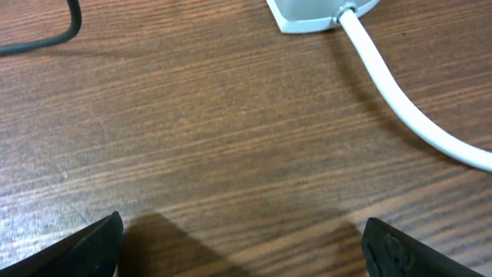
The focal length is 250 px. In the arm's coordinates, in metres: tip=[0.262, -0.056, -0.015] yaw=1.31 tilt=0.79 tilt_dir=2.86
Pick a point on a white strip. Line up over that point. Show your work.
White strip: at (470, 155)
Spot straight below the gripper: (243, 229)
Offset right in the image ≈ 0.095 m
Offset up in the image ≈ 0.029 m
Image right, in the arm's axes = (cos(yaw), sin(yaw)) = (cos(1.31), sin(1.31)) = (0.258, 0.966)
Image up, in the arm's axes = (-sin(yaw), cos(yaw)) = (-0.966, 0.258)
Move = offset right × image right + offset up × image up = 0.095 × (0.258, 0.966) + 0.029 × (-0.966, 0.258) = (-0.004, 0.099) m
Goal = tip + move = (0.262, -0.056) + (-0.004, 0.099) = (0.258, 0.043) m
Length of the move = √((-0.004)² + 0.099²) = 0.099 m
Already lined up (within 0.02 m)? 0.099 ≥ 0.02, so no
